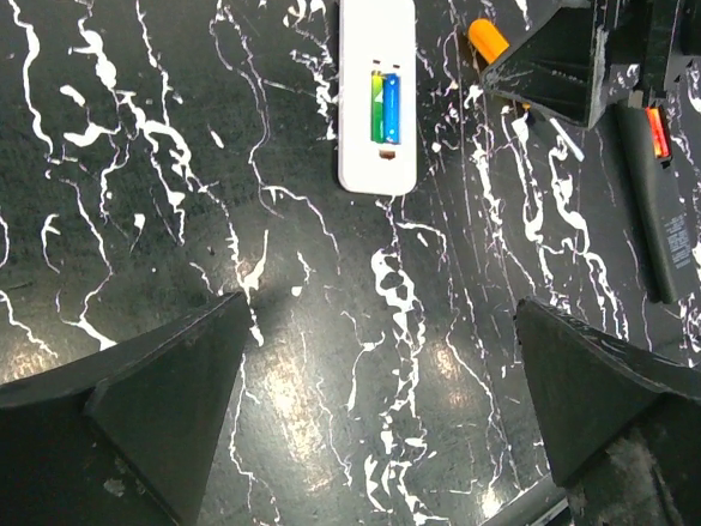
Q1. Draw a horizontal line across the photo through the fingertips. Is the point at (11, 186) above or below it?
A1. above

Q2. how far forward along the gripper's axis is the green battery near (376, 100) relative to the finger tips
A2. about 166 millimetres

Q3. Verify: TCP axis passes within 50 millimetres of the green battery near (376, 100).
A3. yes

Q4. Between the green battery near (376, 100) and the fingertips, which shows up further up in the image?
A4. the green battery near (376, 100)

